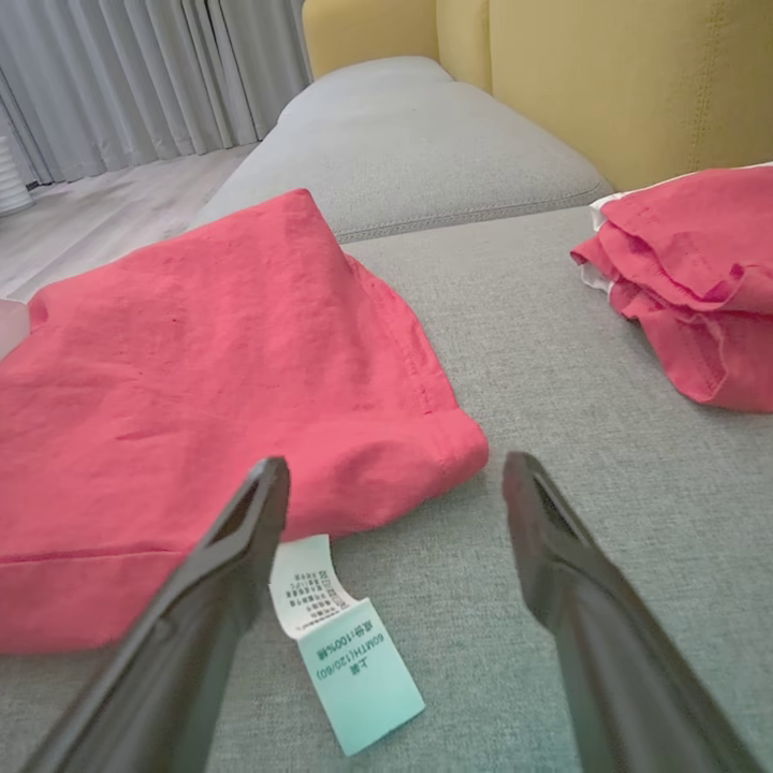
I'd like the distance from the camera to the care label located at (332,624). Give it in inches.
5.8
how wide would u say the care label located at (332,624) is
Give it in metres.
0.025
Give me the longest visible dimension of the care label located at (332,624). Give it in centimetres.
6.0
